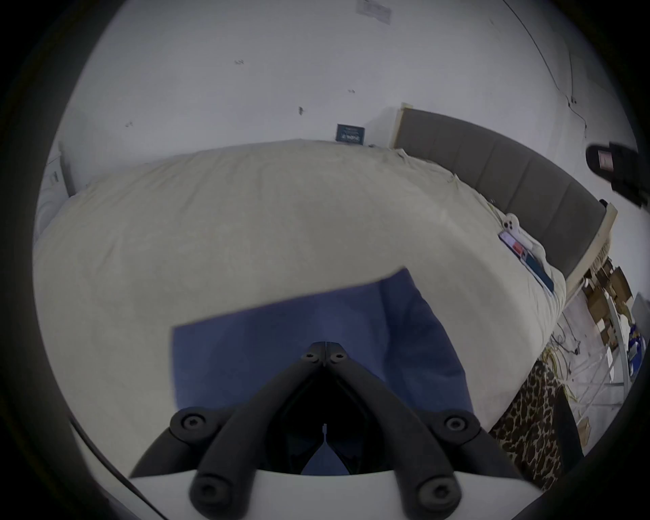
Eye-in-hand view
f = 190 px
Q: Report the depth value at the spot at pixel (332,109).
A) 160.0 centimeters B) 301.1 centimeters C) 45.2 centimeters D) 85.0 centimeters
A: D
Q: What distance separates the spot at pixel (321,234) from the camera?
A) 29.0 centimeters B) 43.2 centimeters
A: A
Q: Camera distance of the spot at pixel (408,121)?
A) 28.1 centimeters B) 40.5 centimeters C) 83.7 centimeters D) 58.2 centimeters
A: C
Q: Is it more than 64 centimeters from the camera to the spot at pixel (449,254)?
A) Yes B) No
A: B
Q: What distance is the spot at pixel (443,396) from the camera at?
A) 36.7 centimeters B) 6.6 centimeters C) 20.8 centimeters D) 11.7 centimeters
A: D
